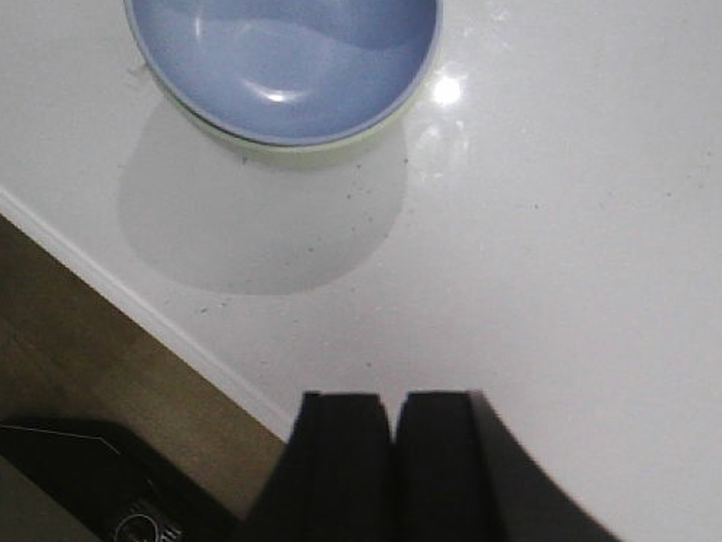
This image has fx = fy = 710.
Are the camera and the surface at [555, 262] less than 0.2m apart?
No

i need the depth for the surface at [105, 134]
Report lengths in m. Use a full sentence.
The surface at [105, 134] sits 0.363m from the camera.

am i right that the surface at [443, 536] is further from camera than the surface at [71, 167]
No

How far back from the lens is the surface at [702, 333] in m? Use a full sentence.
From the viewpoint of this photo, the surface at [702, 333] is 0.344m away.

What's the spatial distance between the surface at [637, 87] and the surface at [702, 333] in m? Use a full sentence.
The straight-line distance between the surface at [637, 87] and the surface at [702, 333] is 0.137m.

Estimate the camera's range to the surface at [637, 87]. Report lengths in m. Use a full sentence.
The depth at the surface at [637, 87] is 0.385m.

